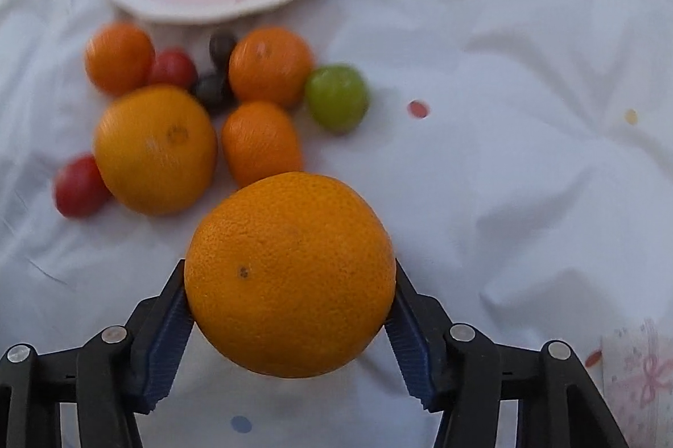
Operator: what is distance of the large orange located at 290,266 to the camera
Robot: 8.4 cm.
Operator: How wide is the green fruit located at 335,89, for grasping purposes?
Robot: 3.2 cm.
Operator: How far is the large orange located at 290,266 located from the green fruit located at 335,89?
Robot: 10.9 cm.
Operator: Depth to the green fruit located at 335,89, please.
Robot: 16.9 cm.
